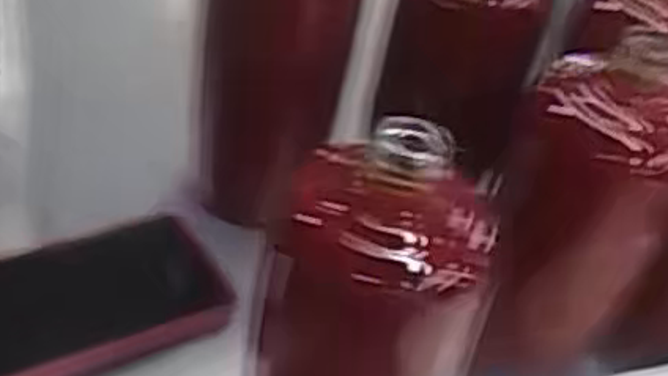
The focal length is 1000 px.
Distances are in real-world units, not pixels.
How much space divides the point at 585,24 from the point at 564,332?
0.525 feet

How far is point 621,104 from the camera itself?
1.426ft

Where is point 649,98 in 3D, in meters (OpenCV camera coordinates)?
(0.132, -0.037, 0.430)

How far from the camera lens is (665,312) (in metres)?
0.54

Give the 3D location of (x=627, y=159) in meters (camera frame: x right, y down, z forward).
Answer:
(0.126, -0.012, 0.438)

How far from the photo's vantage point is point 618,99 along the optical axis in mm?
435

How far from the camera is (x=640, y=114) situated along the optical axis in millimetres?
433

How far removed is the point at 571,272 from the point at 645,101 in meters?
0.10

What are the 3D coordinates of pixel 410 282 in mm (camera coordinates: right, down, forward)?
(26, 33, 345)

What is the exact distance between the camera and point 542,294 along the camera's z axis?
1.671ft

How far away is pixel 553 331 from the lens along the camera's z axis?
525mm

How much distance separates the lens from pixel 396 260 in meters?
0.34

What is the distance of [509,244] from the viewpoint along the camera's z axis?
0.52m

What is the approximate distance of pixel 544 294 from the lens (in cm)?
51.0
